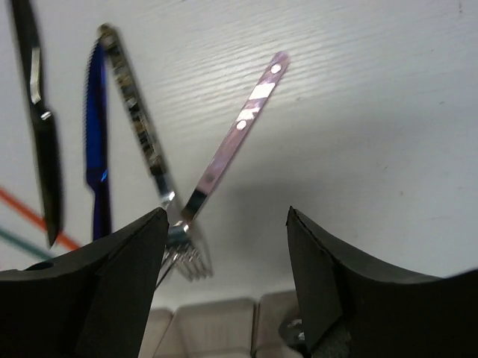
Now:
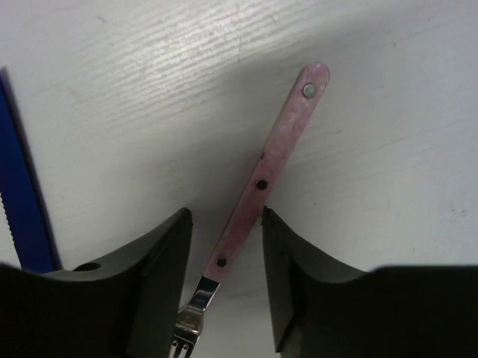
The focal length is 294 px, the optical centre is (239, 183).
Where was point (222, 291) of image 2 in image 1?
[208, 205]
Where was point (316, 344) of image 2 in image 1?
on the gripper
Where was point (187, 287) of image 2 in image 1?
[184, 197]
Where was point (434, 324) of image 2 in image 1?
on the gripper
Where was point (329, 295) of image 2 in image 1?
on the gripper
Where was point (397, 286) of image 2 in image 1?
on the gripper
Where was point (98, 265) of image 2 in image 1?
on the gripper
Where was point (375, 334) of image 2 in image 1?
on the gripper
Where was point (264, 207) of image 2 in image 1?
on the gripper
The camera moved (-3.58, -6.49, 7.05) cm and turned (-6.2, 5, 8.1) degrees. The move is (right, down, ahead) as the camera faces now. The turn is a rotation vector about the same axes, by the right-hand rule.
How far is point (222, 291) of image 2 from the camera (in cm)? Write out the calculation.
Same point in image 1: (208, 205)
Lens distortion: small
Corrected for the turn = (208, 205) rotated by (6.2, -5, -8.1) degrees = (183, 179)
Disparity in y = 179 - 291 = -112 px
Pixels from centre = 179 - 183 = -4 px
Depth = (focal length * move down - pixels from centre * move ahead) / disparity = (294 * (-6.49) - (-4) * 7.05) / (-112) = (-1908.06 - (-28.2)) / (-112) = -1879.86 / (-112) = 16.8 cm
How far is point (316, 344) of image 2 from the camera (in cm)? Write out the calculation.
Same point in image 1: it moves with the camera, so can't triangulate
Depth by eye ≈ 5.8 cm
